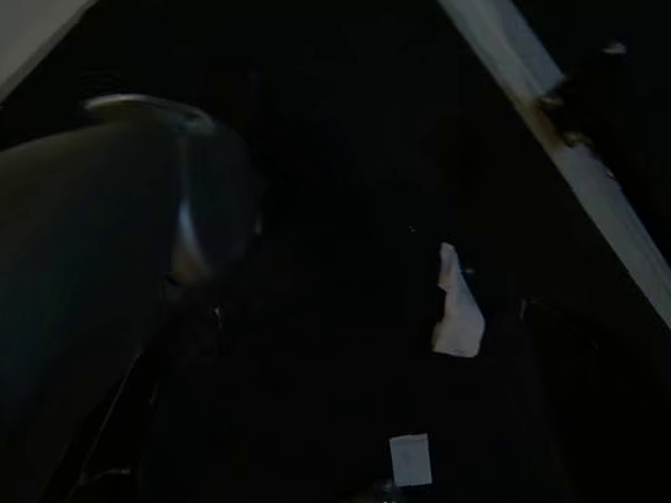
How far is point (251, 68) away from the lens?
48.9cm

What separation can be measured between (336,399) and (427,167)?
0.24 meters

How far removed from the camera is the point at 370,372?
1.673 feet

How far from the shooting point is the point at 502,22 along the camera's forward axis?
0.48m

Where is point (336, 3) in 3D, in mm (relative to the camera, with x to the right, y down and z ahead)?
(1, -227, 480)

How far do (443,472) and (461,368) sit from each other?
10.6 centimetres

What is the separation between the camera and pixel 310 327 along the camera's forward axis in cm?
50.6

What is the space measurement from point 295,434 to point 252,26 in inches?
15.43

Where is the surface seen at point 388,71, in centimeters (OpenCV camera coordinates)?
(4.9, -16.6, 48.9)

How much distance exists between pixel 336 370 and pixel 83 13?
16.41 inches

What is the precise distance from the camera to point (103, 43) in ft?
1.64

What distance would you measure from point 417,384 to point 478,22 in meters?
0.34

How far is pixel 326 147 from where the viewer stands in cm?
49.3

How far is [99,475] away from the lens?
0.07 metres

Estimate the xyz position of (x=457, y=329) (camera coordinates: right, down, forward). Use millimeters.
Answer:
(115, 74, 500)

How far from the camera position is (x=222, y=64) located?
1.608 feet

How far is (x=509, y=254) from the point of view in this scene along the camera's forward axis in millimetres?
495

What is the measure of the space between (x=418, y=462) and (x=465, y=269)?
0.20 meters
